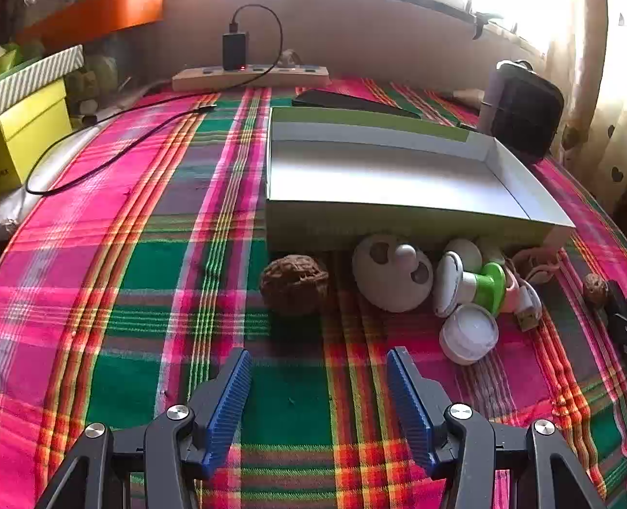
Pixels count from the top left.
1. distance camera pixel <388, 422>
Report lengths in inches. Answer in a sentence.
The picture puts pixel <388, 422> at a depth of 4.3 inches.
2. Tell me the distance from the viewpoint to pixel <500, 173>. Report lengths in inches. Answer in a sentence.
The picture puts pixel <500, 173> at a depth of 10.5 inches.
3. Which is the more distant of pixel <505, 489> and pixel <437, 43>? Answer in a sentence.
Depth comparison of pixel <505, 489> and pixel <437, 43>: the farther is pixel <437, 43>.
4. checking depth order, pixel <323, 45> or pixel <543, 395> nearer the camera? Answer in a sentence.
Between pixel <323, 45> and pixel <543, 395>, the one more in the foreground is pixel <543, 395>.
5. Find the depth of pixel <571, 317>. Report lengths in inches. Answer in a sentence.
Along the camera's viewing axis, pixel <571, 317> is 6.1 inches out.
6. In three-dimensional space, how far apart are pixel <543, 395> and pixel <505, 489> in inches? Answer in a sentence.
A string stretched from pixel <543, 395> to pixel <505, 489> would measure 2.4 inches.
